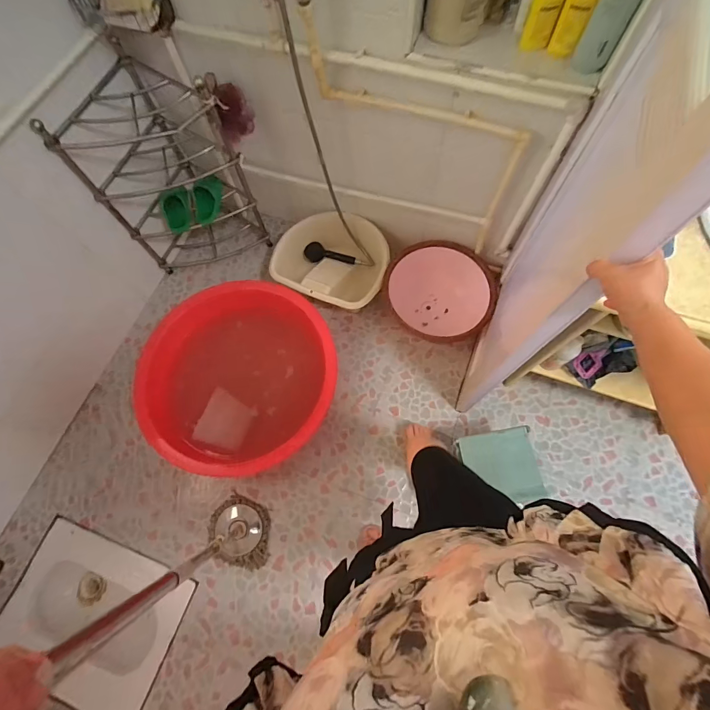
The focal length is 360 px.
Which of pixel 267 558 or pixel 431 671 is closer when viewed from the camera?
pixel 431 671

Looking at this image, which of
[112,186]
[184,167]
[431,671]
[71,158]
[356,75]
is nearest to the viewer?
[431,671]

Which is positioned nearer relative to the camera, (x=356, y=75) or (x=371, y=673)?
(x=371, y=673)

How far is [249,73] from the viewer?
1115mm

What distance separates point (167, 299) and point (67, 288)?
13.39 inches

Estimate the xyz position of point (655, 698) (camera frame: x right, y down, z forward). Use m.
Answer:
(0.115, 0.132, 0.136)

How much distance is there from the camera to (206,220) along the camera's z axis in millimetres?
1392

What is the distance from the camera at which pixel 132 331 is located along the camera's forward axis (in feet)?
4.610

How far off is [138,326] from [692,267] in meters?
1.663

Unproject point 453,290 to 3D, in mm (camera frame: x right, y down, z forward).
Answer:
(384, -253, 1390)

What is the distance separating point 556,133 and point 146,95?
129.6 centimetres

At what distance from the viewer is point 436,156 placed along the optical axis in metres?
1.087

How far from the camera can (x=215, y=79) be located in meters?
1.059

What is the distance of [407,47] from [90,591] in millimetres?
1847

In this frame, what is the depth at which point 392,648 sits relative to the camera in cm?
19.7

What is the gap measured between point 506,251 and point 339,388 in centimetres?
77.8

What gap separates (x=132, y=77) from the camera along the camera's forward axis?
1.150 m

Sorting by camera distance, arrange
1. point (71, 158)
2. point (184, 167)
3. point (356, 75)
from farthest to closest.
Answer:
1. point (184, 167)
2. point (71, 158)
3. point (356, 75)

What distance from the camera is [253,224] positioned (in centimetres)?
160.2

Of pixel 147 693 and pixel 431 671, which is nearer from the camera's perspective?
pixel 431 671

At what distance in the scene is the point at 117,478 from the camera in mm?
1222

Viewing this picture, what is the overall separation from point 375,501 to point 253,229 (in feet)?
4.142

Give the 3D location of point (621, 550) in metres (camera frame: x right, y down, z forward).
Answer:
(0.149, 0.109, 0.199)
